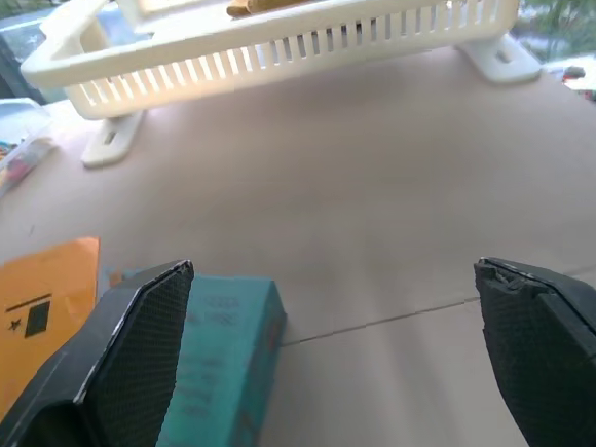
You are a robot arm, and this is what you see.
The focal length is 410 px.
### Compute the norm of the vector from pixel (40, 83) to the teal book at (218, 375). Answer in cm. No need to be exact. Reply in plain English.
Roughly 23 centimetres in a straight line.

### closer to camera: pixel (516, 12) or pixel (232, 413)? Reply in plain English.
pixel (232, 413)

### need distance pixel (398, 310) to pixel (123, 378)
Answer in cm. No need to be exact. Reply in plain English.
That's roughly 16 centimetres.

### Is pixel (579, 150) nearer to the camera than the teal book at (218, 375), or the other way round? Reply in plain English.
It looks like the teal book at (218, 375) is nearer.

### Find the depth of pixel (40, 83). Answer in cm. No need to be exact. Reply in plain English.
Its depth is about 26 centimetres.

### What's the depth of pixel (398, 310) in this frame? Answer in cm. No need to be exact. Reply in plain English.
About 20 centimetres.

### If I drew a straight line from pixel (516, 12) to pixel (129, 188), how long would it be? Answer in cm. No need to be exact. Reply in plain English.
Approximately 31 centimetres.

